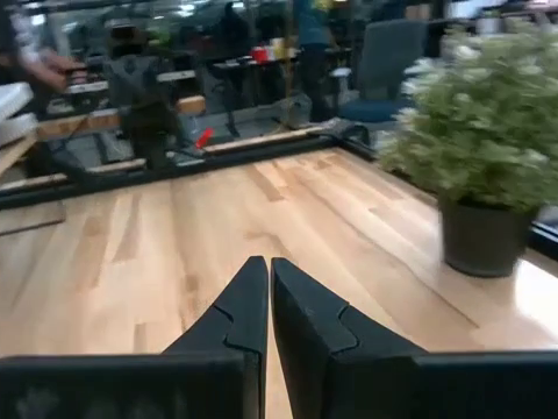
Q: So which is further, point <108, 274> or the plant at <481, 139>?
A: point <108, 274>
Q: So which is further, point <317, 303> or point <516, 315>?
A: point <516, 315>
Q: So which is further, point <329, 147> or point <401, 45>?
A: point <401, 45>
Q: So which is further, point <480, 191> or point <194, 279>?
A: point <194, 279>
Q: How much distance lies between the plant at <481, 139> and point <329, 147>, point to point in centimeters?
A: approx. 52.0cm
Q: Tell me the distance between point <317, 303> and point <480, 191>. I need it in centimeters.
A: approx. 27.8cm
